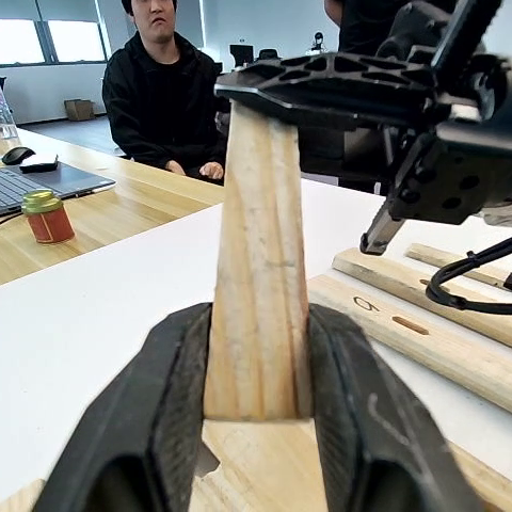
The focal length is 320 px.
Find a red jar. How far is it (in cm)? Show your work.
Position in the image: (47, 217)
Opposite edges: (29, 223), (65, 210)
Apparent size = √((65 - 29)² + (223 - 210)²) = 38 px
True size ≈ 5.4 cm
Distance from the camera = focal length × true size / apparent size = 320 × 5.4 / 38 = 45.5 cm
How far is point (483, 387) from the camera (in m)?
0.237
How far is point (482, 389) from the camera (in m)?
0.238
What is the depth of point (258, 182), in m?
0.105
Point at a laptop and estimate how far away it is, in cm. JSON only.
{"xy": [1, 186], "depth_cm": 68.8}
